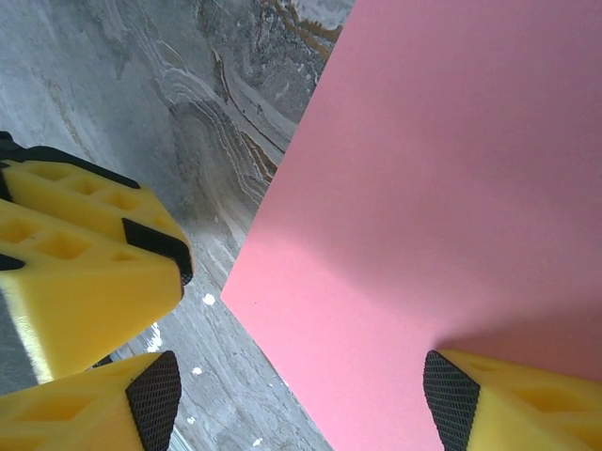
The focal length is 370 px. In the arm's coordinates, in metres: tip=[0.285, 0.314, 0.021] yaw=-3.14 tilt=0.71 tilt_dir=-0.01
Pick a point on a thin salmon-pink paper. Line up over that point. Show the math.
Thin salmon-pink paper: pixel (429, 218)
Spot straight below the gripper: (351, 323)
Offset right in the image ≈ 0.019 m
Offset up in the image ≈ 0.039 m
Image right, in the arm's axes = (cos(yaw), sin(yaw)) = (cos(-3.14), sin(-3.14)) = (-1.000, -0.002)
Image up, in the arm's axes = (-sin(yaw), cos(yaw)) = (0.002, -1.000)
Move = offset right × image right + offset up × image up = 0.019 × (-1.000, -0.002) + 0.039 × (0.002, -1.000) = (-0.019, -0.039) m
New position = tip + move = (0.285, 0.314) + (-0.019, -0.039) = (0.266, 0.275) m
Length of the move = √((-0.019)² + (-0.039)²) = 0.043 m
Already lined up (within 0.02 m)? 0.043 ≥ 0.02, so no
